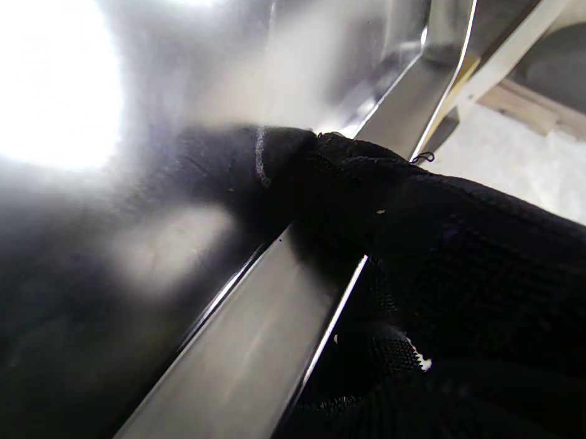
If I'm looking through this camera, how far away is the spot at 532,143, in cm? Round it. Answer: about 61 cm
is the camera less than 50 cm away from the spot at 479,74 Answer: nope
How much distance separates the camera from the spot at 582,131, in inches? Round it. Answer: about 25 in
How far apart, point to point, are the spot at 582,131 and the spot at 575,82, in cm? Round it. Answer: about 15 cm
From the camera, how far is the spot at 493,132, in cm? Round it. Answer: about 62 cm
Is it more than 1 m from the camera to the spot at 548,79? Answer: nope
